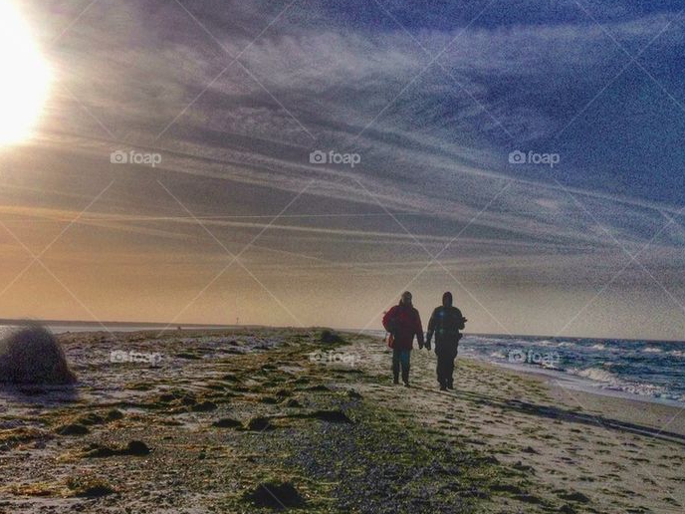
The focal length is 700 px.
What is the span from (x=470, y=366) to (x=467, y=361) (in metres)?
3.64

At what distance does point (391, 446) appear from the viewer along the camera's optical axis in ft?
32.8

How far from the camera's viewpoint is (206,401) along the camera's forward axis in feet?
43.6

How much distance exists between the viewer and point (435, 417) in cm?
1335

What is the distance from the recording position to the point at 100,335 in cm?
3519

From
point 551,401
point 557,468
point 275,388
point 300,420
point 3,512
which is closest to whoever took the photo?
point 3,512

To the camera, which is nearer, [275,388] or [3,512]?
[3,512]

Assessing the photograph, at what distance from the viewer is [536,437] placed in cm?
1235

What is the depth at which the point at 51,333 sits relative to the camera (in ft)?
54.8

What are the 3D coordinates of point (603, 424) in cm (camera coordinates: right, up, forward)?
(559, -359, 1544)

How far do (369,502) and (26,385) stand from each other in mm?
11142

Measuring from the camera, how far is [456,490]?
8012 mm

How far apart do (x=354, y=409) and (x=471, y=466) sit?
4.19 metres

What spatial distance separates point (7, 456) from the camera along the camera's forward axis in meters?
8.81

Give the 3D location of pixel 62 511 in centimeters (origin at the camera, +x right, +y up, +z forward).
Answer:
(-264, -240, 662)

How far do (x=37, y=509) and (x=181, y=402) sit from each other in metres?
6.72

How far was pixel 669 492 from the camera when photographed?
9330mm

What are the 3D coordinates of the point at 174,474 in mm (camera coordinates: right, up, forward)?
(-1922, -2486, 8065)

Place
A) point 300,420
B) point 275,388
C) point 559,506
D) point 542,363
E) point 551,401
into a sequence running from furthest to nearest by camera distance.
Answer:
point 542,363, point 551,401, point 275,388, point 300,420, point 559,506

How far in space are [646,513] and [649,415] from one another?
12.0m

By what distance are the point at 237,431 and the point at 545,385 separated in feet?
54.2

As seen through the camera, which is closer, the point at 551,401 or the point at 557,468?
the point at 557,468

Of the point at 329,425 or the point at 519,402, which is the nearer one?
the point at 329,425
